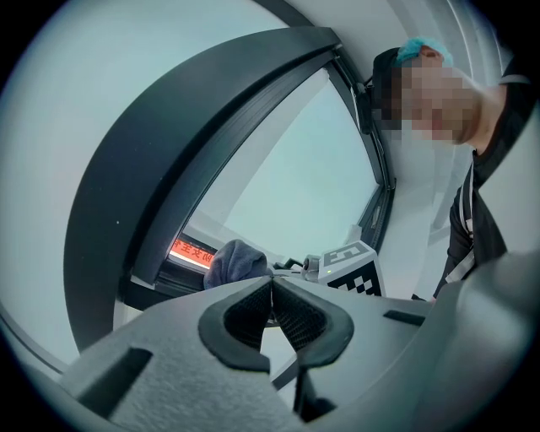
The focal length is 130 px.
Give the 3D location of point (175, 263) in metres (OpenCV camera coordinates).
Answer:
(-0.133, 0.069, 0.150)

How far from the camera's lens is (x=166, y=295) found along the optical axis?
12.4 cm

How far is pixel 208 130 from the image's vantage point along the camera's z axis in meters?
0.113

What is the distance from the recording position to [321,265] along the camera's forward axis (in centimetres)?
13.2

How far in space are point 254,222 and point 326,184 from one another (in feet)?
1.084

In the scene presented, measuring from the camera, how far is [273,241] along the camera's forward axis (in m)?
0.444

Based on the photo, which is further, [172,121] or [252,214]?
[252,214]

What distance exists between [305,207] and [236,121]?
0.382 metres

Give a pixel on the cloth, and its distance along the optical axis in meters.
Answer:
[236,261], 0.177 meters

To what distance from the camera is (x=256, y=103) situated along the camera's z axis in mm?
145

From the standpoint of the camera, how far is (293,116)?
0.342 m

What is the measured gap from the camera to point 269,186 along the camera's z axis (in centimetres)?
37.8

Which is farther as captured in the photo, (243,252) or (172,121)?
(243,252)

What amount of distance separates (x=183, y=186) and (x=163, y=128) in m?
0.062

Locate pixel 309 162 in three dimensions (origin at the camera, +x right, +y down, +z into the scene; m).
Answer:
(0.138, -0.185, 0.418)

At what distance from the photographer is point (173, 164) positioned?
0.094m

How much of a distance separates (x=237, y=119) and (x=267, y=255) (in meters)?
0.412

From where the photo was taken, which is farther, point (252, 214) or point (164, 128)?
point (252, 214)
